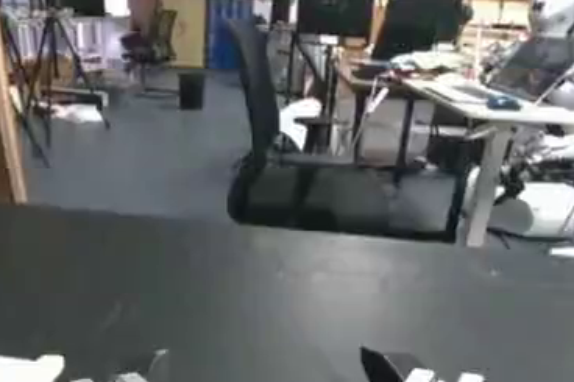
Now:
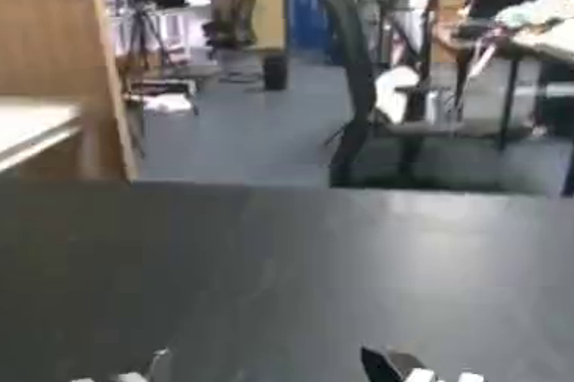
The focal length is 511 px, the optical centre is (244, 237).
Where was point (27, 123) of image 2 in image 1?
out of view
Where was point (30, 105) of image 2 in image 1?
out of view
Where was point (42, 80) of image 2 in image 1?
out of view
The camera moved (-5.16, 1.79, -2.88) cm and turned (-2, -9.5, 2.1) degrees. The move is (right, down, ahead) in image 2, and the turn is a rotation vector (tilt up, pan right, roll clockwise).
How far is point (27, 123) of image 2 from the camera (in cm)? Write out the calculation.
In image 1: out of view, so can't triangulate
Depth ~ 110.9 cm
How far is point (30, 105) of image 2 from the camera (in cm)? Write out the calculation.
In image 1: out of view, so can't triangulate
Depth ~ 130.3 cm
